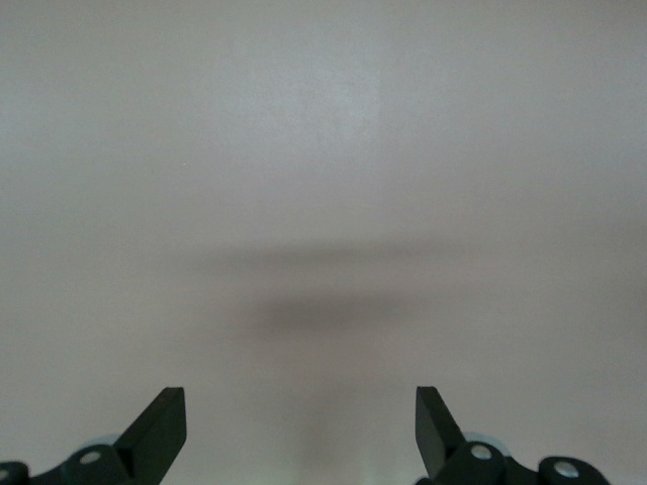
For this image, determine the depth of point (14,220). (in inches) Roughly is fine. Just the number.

22

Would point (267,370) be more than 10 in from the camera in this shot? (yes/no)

yes

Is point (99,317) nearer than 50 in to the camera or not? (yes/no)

yes

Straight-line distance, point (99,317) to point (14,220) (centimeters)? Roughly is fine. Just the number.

18

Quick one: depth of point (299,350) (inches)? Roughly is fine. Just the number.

23

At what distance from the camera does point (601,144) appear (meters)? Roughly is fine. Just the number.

0.53

